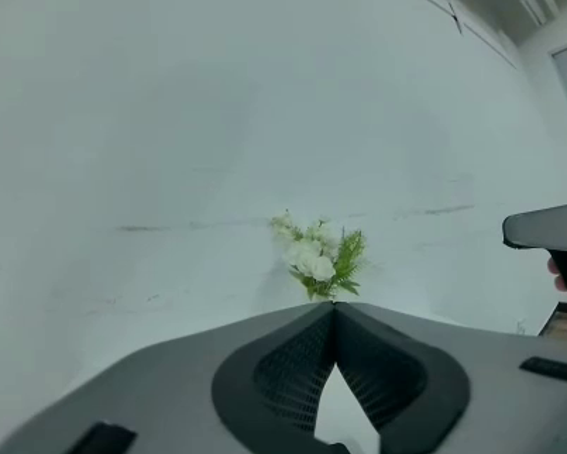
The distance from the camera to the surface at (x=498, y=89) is 69 centimeters.
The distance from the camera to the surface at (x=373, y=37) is 51 centimeters.
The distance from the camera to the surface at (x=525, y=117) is 78 centimeters.
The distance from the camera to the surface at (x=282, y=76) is 46 centimeters.
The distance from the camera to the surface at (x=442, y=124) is 57 centimeters.
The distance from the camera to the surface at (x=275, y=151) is 47 centimeters.
